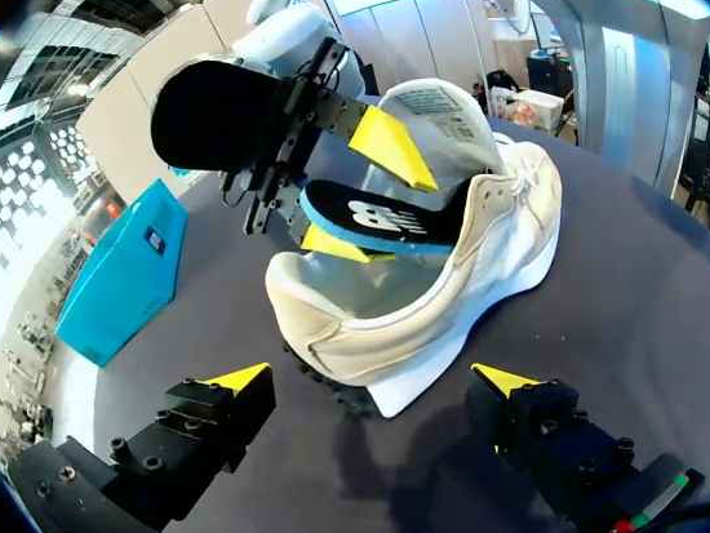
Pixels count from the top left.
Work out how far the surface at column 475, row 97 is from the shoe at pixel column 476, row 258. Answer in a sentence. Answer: I'd say 273.0 cm.
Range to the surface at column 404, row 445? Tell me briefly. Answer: Depth: 15.3 cm.
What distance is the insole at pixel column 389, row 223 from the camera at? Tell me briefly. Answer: Maybe 12.3 cm.
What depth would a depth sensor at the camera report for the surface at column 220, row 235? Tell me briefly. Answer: 45.7 cm from the camera.
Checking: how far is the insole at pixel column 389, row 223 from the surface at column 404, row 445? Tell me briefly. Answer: About 14.4 cm apart.
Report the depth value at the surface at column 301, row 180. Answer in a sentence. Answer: The camera is 16.5 cm from the surface at column 301, row 180.
